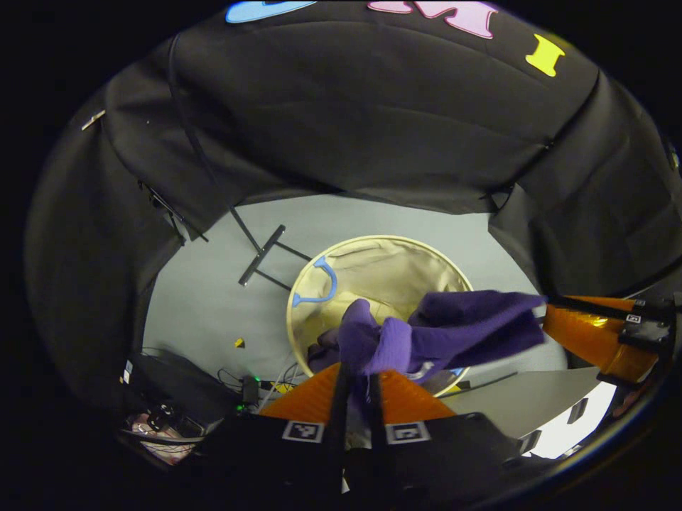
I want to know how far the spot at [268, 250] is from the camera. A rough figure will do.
74 centimeters

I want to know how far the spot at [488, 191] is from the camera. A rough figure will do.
63 centimeters

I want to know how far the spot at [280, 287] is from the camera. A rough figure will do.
69 centimeters

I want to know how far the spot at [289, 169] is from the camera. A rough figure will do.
70 centimeters

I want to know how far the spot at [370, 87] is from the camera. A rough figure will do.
42 centimeters

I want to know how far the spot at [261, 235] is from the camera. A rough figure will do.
79 centimeters

